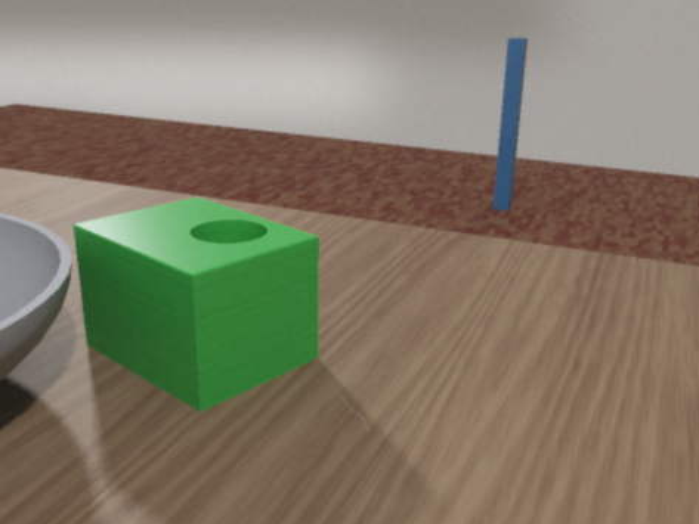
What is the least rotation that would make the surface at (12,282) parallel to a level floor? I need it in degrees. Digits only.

47

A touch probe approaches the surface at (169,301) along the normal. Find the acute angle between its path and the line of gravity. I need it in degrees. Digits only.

90

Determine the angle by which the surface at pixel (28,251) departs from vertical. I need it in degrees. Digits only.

22

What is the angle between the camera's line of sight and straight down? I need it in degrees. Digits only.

70

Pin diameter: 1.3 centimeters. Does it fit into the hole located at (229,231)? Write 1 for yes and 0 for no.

1

